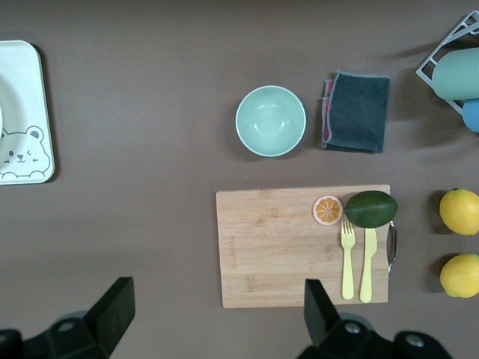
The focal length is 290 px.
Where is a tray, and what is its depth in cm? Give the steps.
Location: (25, 142)
Edge pixels: (27, 43), (27, 182)
Size in pixels = 182 − 43 = 139 px
Actual size ≈ 26.9 cm
Depth = focal length × actual size ÷ size in pixels = 290 × 26.9 ÷ 139 = 56.1 cm
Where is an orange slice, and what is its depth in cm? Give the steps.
Location: (328, 206)
Edge pixels: (313, 210), (343, 210)
Size in pixels = 343 − 313 = 30 px
Actual size ≈ 5.7 cm
Depth = focal length × actual size ÷ size in pixels = 290 × 5.7 ÷ 30 = 55.1 cm
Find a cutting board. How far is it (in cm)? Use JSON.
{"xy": [275, 247], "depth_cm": 56.8}
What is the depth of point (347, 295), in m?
0.573
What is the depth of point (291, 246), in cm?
56.7
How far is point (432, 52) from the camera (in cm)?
52.9
